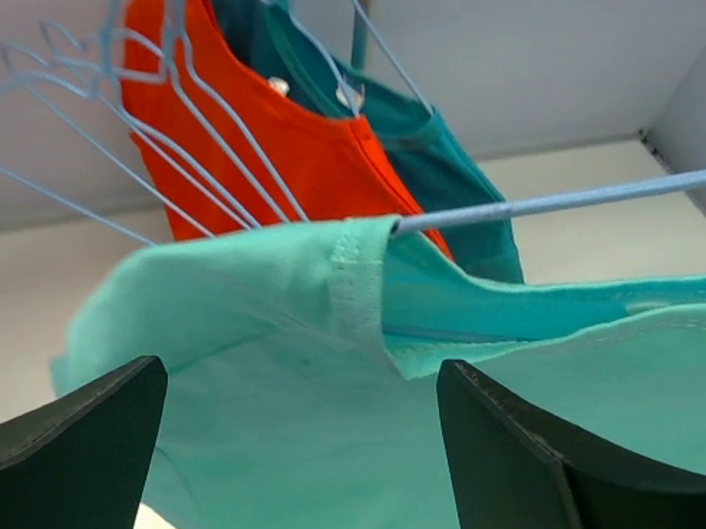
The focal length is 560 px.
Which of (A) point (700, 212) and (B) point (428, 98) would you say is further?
(A) point (700, 212)

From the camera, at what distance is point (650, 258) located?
0.82 meters

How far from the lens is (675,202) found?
2.952ft

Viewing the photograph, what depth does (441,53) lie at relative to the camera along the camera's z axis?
75.9cm

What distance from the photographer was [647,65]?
0.90 metres

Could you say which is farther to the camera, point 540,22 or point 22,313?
point 540,22

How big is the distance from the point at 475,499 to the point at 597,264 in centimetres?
75.8

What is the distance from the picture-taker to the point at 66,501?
0.09m

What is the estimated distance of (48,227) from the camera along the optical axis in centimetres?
73.6

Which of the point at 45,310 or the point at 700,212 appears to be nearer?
the point at 45,310

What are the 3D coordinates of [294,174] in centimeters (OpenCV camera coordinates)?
(-4.9, -7.4, 46.9)

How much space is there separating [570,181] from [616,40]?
20.3 cm

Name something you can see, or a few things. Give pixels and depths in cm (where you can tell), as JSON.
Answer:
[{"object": "pale blue wire hanger", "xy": [583, 202]}, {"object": "shirt", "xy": [296, 425], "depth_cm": 23.4}]

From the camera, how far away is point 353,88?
0.51 metres

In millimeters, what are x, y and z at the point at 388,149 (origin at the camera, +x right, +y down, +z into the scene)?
(30, -100, 504)

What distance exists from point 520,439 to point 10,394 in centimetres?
64.8

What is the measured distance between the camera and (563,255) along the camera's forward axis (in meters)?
0.80

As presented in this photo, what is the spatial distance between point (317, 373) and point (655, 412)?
138 millimetres
